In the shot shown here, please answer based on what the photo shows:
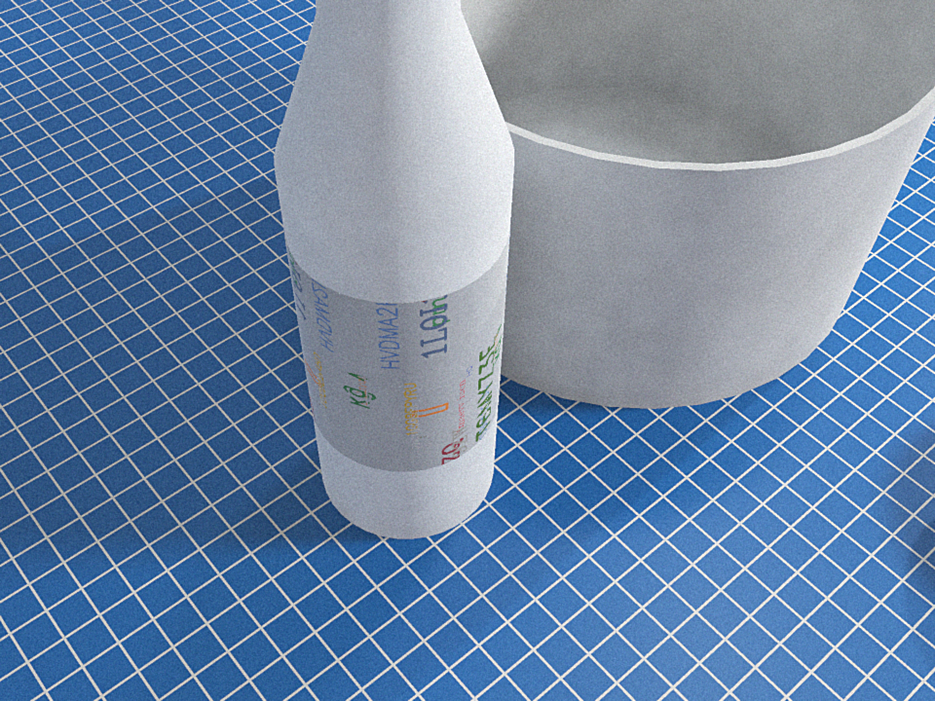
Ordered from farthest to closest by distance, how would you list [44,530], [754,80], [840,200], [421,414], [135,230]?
[754,80] → [135,230] → [44,530] → [840,200] → [421,414]

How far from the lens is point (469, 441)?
321 millimetres

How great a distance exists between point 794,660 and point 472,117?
19.8 cm

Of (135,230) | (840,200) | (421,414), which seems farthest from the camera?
(135,230)

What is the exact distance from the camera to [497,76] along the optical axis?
1.592 ft

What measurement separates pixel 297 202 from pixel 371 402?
0.223 feet

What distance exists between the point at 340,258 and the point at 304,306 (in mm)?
32

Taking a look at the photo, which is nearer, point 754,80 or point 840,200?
point 840,200

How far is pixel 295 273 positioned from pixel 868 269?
0.265 m

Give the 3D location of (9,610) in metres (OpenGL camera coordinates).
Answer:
(-0.144, -0.082, -0.331)

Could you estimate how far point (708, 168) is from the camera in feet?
0.976

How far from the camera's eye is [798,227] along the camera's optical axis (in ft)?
1.062

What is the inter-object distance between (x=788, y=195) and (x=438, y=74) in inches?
5.11

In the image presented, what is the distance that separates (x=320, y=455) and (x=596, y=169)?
0.127 meters

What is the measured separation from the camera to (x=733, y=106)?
49.0 centimetres

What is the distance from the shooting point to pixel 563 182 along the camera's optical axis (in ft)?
1.021

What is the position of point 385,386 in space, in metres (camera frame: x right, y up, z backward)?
(-0.022, -0.010, -0.287)

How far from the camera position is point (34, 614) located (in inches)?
12.99

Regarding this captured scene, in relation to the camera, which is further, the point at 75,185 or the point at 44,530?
the point at 75,185

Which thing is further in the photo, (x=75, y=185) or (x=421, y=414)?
(x=75, y=185)

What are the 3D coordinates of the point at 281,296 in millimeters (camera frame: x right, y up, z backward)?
(-74, 22, -420)

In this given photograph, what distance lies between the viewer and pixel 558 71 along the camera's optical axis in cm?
49.8

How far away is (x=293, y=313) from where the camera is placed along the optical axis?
414 mm
